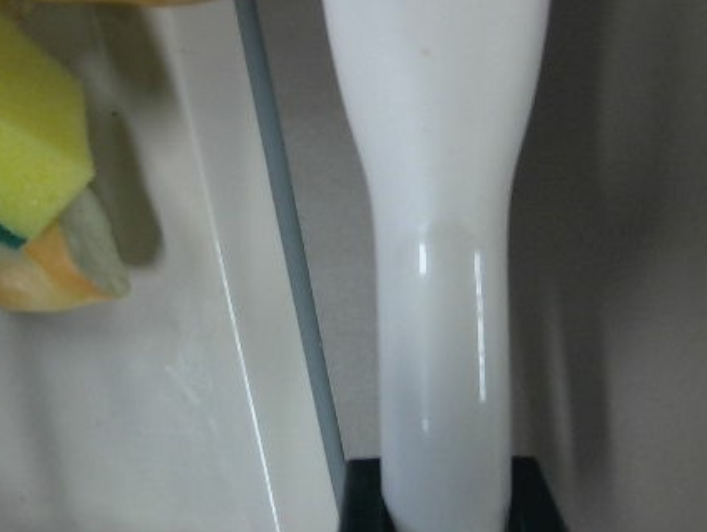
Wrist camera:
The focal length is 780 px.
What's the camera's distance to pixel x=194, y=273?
8.3 inches
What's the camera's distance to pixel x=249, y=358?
8.4 inches
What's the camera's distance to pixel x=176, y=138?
8.0 inches
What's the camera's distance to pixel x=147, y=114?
8.0 inches
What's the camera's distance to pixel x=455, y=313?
5.0 inches
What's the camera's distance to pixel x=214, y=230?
8.1 inches
